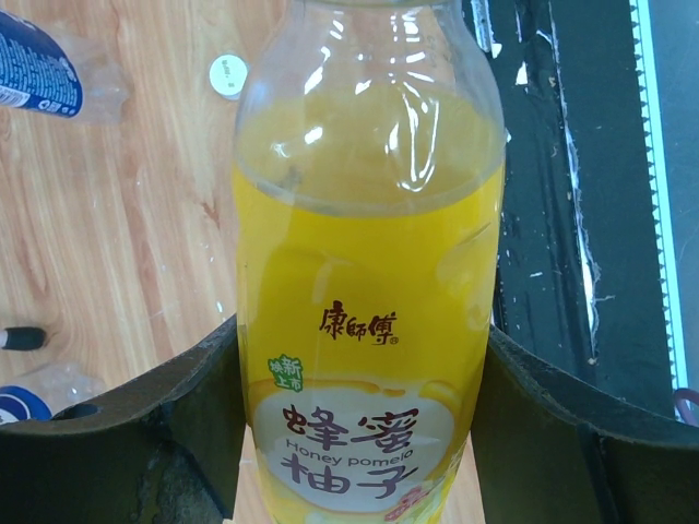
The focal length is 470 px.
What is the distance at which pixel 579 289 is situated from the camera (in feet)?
1.14

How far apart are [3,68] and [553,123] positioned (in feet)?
1.11

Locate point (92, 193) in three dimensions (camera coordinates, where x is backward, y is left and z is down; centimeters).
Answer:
(-38.0, 20.3, -5.4)

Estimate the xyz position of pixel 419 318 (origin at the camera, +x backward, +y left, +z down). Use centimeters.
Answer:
(-8.5, -1.3, 1.0)

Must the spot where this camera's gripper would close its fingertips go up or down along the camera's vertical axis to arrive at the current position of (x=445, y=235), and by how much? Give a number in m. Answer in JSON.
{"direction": "up", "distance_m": 0.023}

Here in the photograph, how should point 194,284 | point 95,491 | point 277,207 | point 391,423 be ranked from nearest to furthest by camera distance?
1. point 95,491
2. point 277,207
3. point 391,423
4. point 194,284

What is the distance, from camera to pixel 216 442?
99 millimetres

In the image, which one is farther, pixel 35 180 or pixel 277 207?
pixel 35 180

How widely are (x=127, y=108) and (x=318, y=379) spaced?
353 millimetres

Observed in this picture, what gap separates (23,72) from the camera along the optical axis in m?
0.26

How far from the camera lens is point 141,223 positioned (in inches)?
14.89

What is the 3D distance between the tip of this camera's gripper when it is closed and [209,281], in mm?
256

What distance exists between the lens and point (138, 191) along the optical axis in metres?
0.38

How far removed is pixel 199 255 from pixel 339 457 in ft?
0.98

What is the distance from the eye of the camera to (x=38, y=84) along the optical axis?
0.894 feet

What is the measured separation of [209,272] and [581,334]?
292 millimetres

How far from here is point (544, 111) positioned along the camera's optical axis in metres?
0.34

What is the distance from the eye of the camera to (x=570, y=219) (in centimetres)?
34.4

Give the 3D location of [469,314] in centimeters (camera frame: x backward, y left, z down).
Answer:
(-9.5, -2.4, 1.1)

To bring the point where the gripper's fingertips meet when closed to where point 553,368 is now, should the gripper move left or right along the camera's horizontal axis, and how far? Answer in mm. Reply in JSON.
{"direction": "right", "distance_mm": 39}

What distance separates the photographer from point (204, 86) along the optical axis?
361mm

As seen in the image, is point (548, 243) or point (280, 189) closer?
point (280, 189)

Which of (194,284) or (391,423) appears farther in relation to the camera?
(194,284)

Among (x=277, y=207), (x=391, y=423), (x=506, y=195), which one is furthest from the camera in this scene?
(x=506, y=195)

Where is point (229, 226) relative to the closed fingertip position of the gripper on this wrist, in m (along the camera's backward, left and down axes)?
(-0.222, 0.097, -0.046)

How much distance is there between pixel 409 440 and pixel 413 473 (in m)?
0.01

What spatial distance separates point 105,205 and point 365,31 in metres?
0.36
